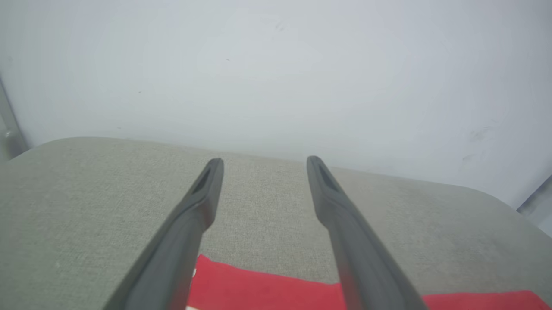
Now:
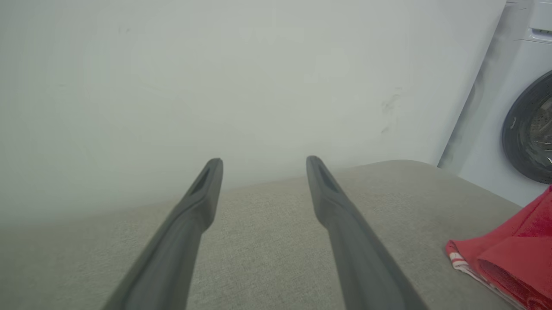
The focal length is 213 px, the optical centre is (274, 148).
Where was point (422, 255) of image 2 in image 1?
[472, 255]
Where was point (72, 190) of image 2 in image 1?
[209, 133]
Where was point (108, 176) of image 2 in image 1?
[233, 130]
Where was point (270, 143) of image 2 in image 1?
[354, 139]
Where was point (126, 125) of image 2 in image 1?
[258, 97]
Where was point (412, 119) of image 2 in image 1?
[500, 155]
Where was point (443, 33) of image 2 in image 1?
out of view
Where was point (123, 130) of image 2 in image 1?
[254, 100]
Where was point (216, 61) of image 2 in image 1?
[335, 63]
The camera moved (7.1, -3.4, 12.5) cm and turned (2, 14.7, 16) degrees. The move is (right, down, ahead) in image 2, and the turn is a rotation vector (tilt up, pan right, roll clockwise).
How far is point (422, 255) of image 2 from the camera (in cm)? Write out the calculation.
Match in image 1: (472, 255)
Lens distortion: too large to triangulate
Depth ≈ 26.0 cm
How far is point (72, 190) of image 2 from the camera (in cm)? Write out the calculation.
Match in image 1: (209, 133)
Lens distortion: too large to triangulate
Depth ≈ 40.6 cm
